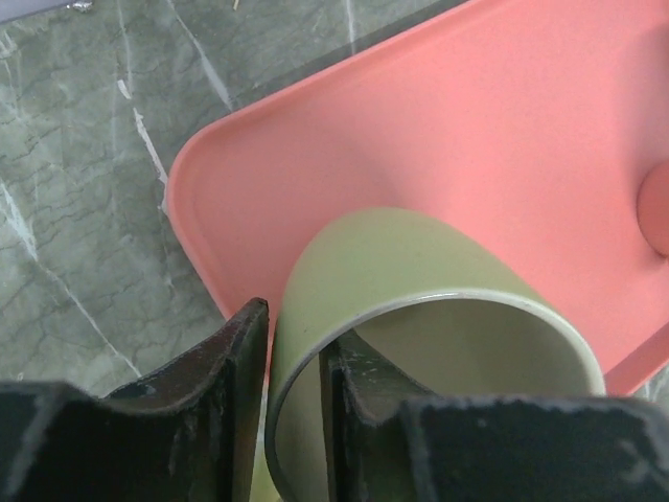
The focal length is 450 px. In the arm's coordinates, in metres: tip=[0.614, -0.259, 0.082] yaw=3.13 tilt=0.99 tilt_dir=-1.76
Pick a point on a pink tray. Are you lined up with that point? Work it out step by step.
Pink tray: pixel (494, 124)
Spot straight below the gripper: (292, 306)
Error right in the picture: about 0.116 m
Error up in the picture: about 0.091 m
Picture right, in the arm's axes = (cos(yaw), sin(yaw)) = (cos(3.13), sin(3.13)) = (-1.000, 0.012)
Picture up, in the arm's axes = (-sin(yaw), cos(yaw)) = (-0.012, -1.000)
Move = error right * picture right + error up * picture up = 0.116 * (-1.000, 0.012) + 0.091 * (-0.012, -1.000) = (-0.117, -0.090) m
New position = tip + move = (0.614, -0.259) + (-0.117, -0.090) = (0.497, -0.349) m
Distance to move = sqrt((-0.117)^2 + (-0.090)^2) = 0.148 m
Lined up (within 0.02 m)? 0.148 >= 0.02, so no
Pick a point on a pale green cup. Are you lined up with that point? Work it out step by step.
Pale green cup: pixel (395, 279)
Spot straight below the gripper: (292, 306)
Error right in the picture: about 0.013 m
Error up in the picture: about 0.008 m
Picture right, in the arm's axes = (cos(yaw), sin(yaw)) = (cos(3.13), sin(3.13)) = (-1.000, 0.012)
Picture up, in the arm's axes = (-sin(yaw), cos(yaw)) = (-0.012, -1.000)
Move = error right * picture right + error up * picture up = 0.013 * (-1.000, 0.012) + 0.008 * (-0.012, -1.000) = (-0.013, -0.008) m
New position = tip + move = (0.614, -0.259) + (-0.013, -0.008) = (0.601, -0.267) m
Distance to move = sqrt((-0.013)^2 + (-0.008)^2) = 0.015 m
Lined up (within 0.02 m)? 0.015 < 0.02, so yes
